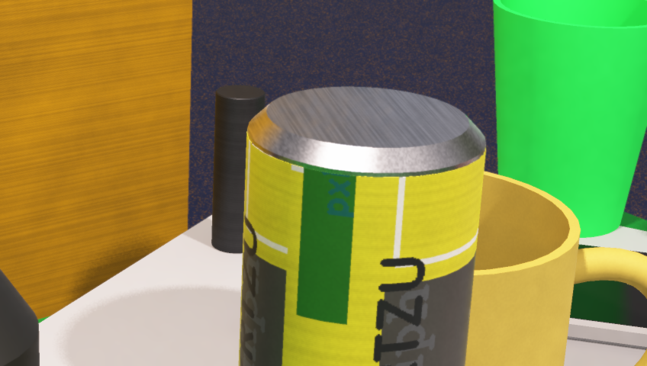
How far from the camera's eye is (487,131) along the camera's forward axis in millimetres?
3572

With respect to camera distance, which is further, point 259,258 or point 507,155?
point 507,155

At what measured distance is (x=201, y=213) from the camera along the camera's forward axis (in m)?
2.942

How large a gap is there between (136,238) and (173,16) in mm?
148

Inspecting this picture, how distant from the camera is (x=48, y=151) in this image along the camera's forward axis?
34.30 inches

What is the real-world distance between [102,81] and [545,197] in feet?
1.628

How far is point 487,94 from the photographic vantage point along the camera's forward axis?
3.882 m

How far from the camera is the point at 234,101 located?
0.558 metres

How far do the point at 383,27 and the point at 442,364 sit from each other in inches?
167.77

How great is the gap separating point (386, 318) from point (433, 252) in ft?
0.057

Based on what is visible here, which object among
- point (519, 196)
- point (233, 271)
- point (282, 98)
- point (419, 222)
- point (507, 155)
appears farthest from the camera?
point (507, 155)

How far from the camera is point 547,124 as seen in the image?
1.956 ft

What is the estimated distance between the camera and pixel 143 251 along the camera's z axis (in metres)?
0.942

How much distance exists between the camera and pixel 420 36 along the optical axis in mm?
4463

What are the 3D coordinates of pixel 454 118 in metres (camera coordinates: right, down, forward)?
(0.029, -0.014, 0.317)

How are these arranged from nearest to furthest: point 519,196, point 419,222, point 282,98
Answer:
point 419,222 < point 282,98 < point 519,196

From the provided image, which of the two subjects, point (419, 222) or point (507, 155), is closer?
point (419, 222)

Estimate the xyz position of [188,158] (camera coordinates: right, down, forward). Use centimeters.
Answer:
(-9.0, -1.6, 94.3)

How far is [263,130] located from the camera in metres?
0.308

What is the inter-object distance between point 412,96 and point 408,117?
0.65 inches

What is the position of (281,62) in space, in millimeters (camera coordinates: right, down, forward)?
(-121, -347, 4088)
